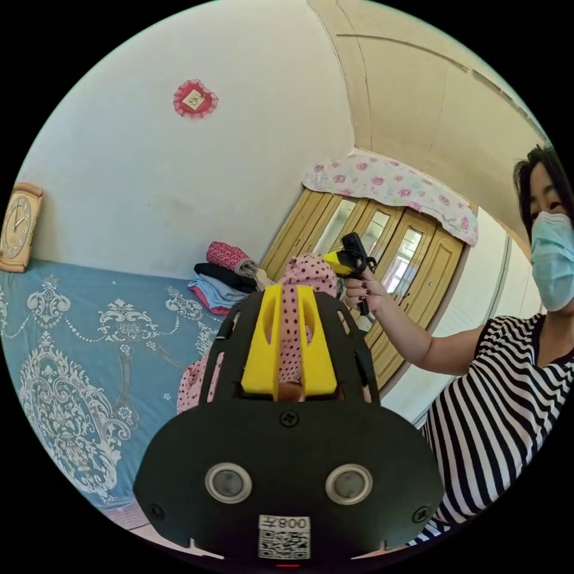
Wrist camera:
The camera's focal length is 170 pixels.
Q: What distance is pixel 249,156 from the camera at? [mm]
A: 901
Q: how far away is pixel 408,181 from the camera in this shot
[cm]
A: 106.0
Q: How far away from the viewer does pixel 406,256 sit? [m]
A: 1.297
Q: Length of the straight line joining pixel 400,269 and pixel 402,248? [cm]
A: 19.9
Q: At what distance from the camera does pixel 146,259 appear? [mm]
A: 675
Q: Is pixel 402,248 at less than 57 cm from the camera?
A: No.
